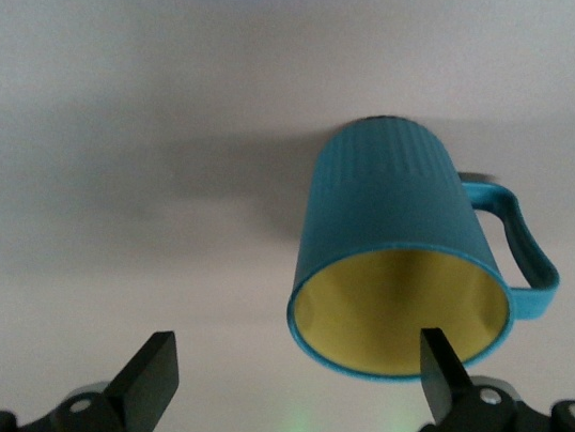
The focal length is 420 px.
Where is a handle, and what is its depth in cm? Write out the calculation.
Position in the image: (490, 198)
Endpoints: (492, 183), (543, 312)
Size in the image = √((543 - 492)² + (312 - 183)²) = 139 px
True size ≈ 6.9 cm
Distance from the camera = focal length × true size / size in the image = 420 × 6.9 / 139 = 20.8 cm
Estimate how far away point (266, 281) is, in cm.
27.7
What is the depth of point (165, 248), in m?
0.26
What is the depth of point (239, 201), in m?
0.24
